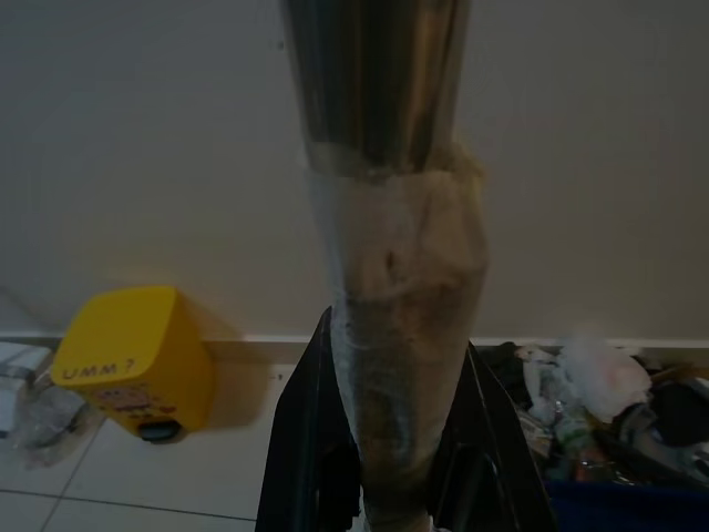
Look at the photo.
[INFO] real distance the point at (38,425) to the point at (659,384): 134.1 centimetres
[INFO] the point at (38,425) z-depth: 100.1 centimetres
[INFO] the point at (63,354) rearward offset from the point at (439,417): 81.1 centimetres
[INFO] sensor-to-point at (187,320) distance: 98.5 centimetres
